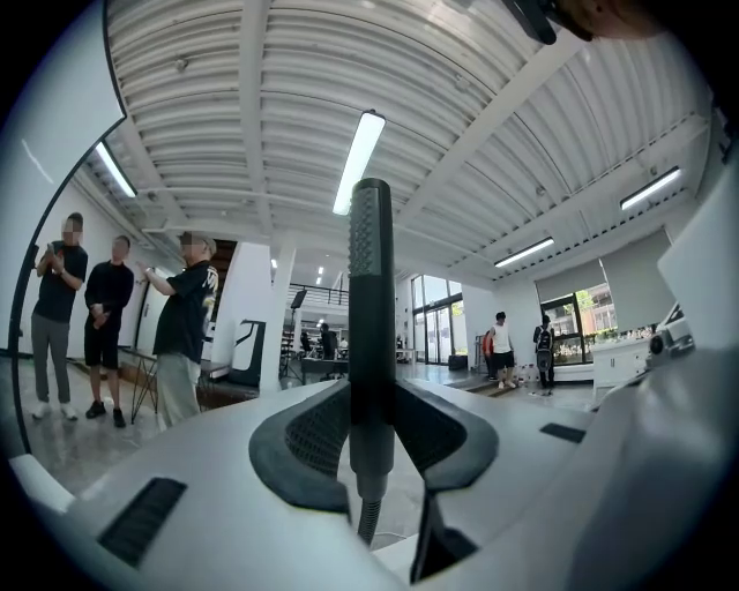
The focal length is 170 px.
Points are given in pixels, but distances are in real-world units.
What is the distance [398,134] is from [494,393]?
450.3 centimetres

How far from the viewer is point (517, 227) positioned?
236.6 cm

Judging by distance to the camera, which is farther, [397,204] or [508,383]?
[508,383]

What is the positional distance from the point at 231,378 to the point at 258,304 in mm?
1439

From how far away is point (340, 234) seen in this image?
296.9cm

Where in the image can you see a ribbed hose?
(367,522)

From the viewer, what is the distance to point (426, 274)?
375.5 cm

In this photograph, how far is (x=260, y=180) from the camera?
166.6 centimetres

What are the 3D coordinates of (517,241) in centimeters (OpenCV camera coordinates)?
(284.1, -101.6, 272.3)

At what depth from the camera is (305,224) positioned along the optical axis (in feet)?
8.805

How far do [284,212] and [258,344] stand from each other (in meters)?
2.120

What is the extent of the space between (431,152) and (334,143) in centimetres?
100.0

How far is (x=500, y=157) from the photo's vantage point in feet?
4.387

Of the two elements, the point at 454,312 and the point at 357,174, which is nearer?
the point at 357,174

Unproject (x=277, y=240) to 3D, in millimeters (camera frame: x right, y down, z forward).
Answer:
(-1590, -906, 2675)

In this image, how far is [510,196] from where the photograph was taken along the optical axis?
5.953ft

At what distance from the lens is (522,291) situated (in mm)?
3834

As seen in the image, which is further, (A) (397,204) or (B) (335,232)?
(B) (335,232)
